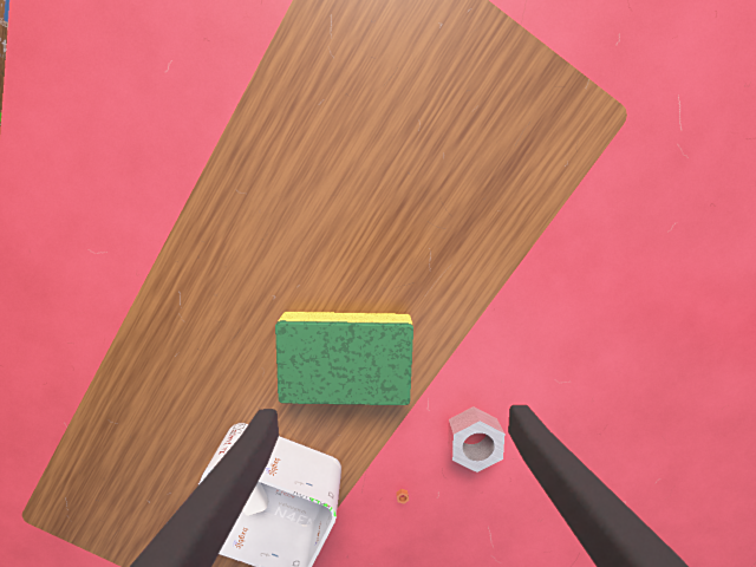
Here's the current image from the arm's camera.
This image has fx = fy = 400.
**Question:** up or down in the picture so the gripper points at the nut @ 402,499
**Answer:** Camera frame says down.

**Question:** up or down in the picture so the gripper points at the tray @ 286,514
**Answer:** Camera frame says down.

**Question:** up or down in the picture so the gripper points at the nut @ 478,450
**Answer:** Camera frame says down.

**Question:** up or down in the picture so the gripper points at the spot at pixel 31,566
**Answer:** Camera frame says down.

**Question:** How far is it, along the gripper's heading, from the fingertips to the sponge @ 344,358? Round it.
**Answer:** Roughly 0.11 metres ahead of the tips.

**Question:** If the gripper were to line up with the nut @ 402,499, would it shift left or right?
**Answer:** Right, I think.

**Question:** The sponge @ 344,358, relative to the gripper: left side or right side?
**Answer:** Left, no doubt.

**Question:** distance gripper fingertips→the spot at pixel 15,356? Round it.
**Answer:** 0.31 metres from the fingertips.

